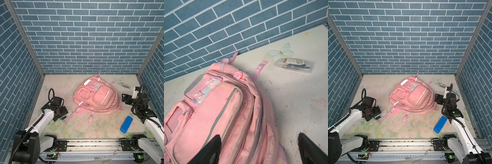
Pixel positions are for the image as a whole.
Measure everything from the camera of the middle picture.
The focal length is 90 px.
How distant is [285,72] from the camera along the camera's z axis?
34.3 cm

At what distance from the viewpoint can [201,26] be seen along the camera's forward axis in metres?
0.471

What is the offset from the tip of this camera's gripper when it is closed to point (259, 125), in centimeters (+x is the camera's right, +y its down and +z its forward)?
(2.0, 4.1, 11.7)

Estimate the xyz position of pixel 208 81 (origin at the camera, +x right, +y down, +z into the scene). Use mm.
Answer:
(-148, 1, 401)

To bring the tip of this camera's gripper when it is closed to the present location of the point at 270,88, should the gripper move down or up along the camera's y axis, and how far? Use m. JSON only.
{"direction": "up", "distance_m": 0.033}

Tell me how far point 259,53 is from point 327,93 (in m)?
0.328

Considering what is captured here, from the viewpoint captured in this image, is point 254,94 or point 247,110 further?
point 254,94

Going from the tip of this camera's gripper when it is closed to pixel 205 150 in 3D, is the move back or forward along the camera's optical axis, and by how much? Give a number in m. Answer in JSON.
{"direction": "back", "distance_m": 0.017}

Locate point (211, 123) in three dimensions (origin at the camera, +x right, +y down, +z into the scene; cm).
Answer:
(-9.0, 10.4, 25.9)

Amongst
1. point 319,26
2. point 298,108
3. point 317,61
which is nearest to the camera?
point 298,108

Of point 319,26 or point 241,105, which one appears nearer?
point 241,105

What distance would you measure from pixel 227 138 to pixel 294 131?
17.3 centimetres

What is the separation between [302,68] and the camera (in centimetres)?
30.1

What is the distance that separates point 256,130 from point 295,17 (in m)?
0.481

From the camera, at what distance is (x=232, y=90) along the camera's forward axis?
11.03 inches

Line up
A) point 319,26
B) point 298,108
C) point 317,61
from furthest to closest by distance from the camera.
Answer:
point 319,26 > point 317,61 > point 298,108

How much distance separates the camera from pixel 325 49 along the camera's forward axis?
0.322 metres

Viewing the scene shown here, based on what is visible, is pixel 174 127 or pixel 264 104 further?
pixel 174 127

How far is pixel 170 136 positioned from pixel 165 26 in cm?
44.2

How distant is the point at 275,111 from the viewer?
0.281 meters

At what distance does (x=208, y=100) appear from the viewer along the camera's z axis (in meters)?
0.309

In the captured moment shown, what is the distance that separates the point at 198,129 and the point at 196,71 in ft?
1.451

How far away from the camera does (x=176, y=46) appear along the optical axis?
55.4 centimetres

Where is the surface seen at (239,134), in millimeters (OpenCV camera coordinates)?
(-13, 115, 213)

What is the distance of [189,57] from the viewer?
1.995 ft

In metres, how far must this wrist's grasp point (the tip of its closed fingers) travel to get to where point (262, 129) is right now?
0.127

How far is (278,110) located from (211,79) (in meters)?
0.283
